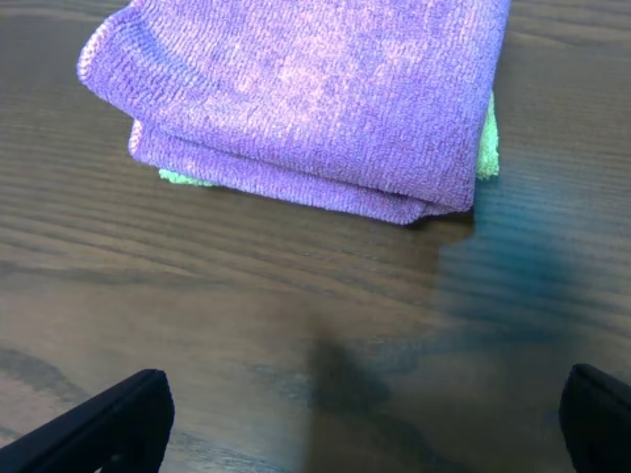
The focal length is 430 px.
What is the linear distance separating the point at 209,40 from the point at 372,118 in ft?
0.232

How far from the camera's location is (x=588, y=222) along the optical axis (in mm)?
185

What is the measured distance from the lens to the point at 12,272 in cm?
23.2

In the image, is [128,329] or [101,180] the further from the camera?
[101,180]

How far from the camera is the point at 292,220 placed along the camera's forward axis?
216 millimetres

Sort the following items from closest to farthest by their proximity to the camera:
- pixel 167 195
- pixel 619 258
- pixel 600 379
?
pixel 600 379, pixel 619 258, pixel 167 195

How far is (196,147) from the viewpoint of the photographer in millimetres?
172

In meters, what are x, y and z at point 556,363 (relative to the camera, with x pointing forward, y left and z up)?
(0.161, -0.096, -0.051)

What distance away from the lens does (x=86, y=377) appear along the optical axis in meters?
0.197

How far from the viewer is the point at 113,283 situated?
0.217 m

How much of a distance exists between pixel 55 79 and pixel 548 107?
1.032 ft

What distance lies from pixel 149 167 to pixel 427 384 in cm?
18.8

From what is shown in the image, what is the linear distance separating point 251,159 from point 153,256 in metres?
0.084

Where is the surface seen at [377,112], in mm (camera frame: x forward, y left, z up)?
(147, -22, 43)

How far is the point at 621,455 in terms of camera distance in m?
0.066

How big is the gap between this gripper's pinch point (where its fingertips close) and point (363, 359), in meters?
0.085

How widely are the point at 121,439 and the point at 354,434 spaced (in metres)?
0.101

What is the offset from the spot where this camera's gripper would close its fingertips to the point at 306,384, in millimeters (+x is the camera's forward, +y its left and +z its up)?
(82, 12, -27)

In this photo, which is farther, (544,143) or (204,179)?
(544,143)

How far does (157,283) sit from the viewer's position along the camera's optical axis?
0.213 m

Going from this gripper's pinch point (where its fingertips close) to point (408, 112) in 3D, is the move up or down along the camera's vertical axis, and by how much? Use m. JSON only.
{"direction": "up", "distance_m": 0.077}

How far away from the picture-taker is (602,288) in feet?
0.560

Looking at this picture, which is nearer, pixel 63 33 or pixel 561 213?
pixel 561 213

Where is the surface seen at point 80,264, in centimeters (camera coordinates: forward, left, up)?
(22.6, 11.8, -1.4)

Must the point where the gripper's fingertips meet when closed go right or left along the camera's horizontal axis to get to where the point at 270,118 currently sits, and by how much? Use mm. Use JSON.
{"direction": "left", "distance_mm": 24}

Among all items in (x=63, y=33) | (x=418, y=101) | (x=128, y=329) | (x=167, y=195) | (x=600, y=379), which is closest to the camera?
(x=600, y=379)

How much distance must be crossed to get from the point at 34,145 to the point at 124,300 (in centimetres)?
13.3
